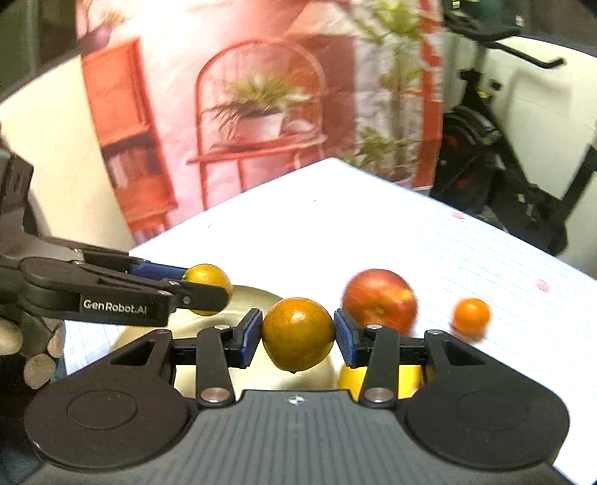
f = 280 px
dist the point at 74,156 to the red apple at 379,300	1.024 m.
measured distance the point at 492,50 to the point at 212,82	1.272 m.
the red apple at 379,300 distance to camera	0.202 m.
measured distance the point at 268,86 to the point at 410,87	0.527 m.
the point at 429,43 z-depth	0.750 m.
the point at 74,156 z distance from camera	0.698 m.
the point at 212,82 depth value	0.691 m.
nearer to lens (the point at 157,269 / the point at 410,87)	The point at 157,269.
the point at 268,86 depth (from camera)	0.748 m.
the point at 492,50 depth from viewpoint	0.827 m.
